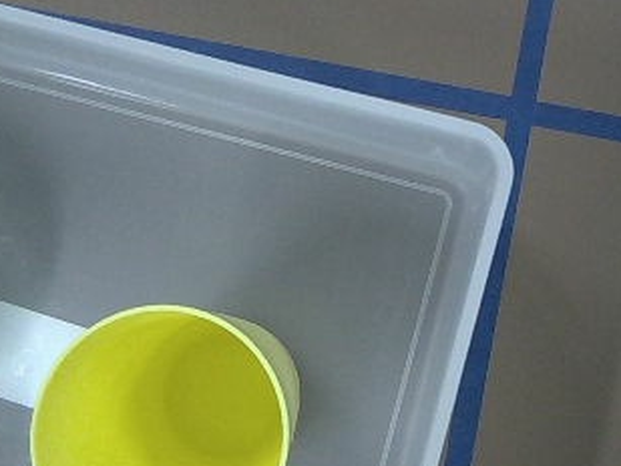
(1) I'd like the distance from the camera to pixel [193, 87]. I need it in inches. Just the number.
Solution: 14.3
(2) Work out how far pixel [31, 179] is from the camera's viewpoint. I need it in inches. Just the number.
Solution: 15.1
(3) Could you estimate how far pixel [376, 177] is from the camera? I need it in inches. Just the number.
Solution: 14.3
(4) Pixel [376, 177] from pixel [31, 179], distance? I need it in inches. Just the number.
Solution: 5.3
(5) Pixel [193, 87] is how far from pixel [137, 75]? I need it in inches. Just the number.
Solution: 0.8
(6) How far back from the lens is pixel [300, 133]? I need it in inches. Just the number.
Solution: 14.5
